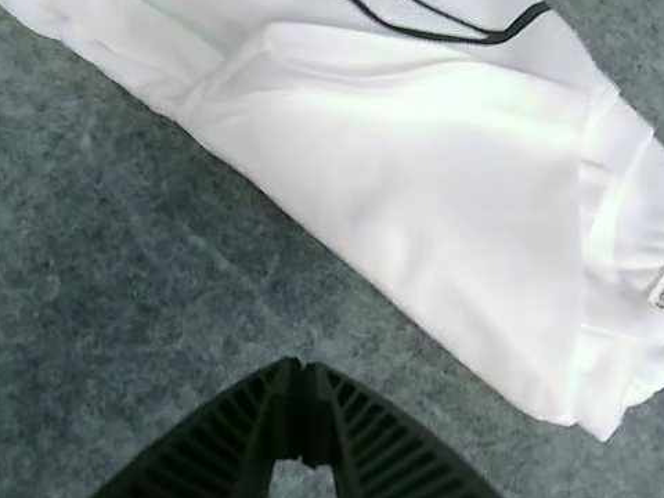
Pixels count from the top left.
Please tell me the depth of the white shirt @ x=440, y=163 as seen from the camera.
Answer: 18.7 centimetres
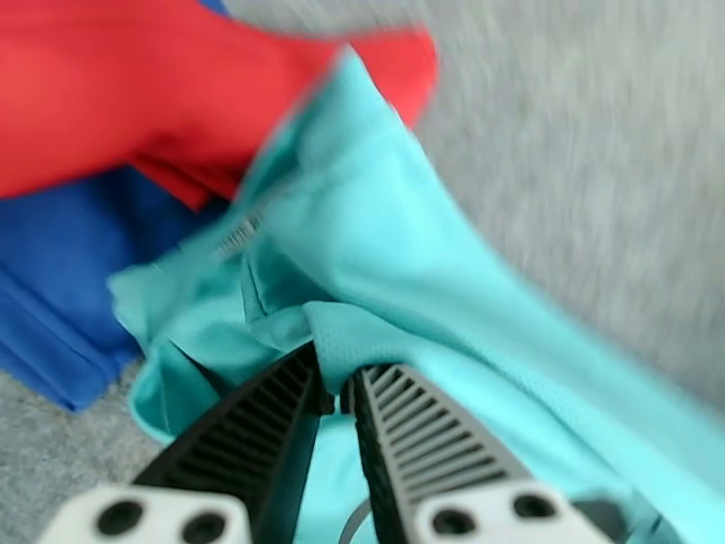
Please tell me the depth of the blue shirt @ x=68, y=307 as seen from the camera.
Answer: 17.7 centimetres
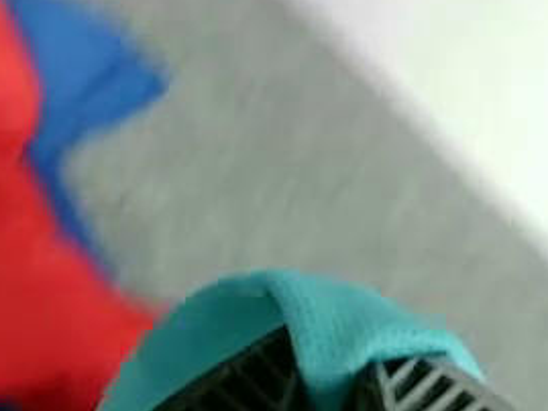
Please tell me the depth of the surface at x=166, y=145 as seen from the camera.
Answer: 51.2 centimetres
